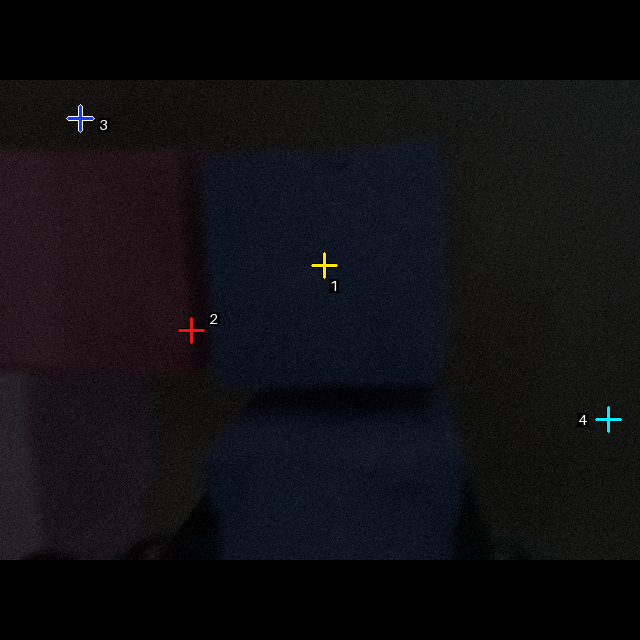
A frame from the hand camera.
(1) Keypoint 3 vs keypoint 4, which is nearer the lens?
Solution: Keypoint 4
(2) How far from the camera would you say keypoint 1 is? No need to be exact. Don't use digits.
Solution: Fourteen centimetres
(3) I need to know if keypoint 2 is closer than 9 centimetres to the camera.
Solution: No
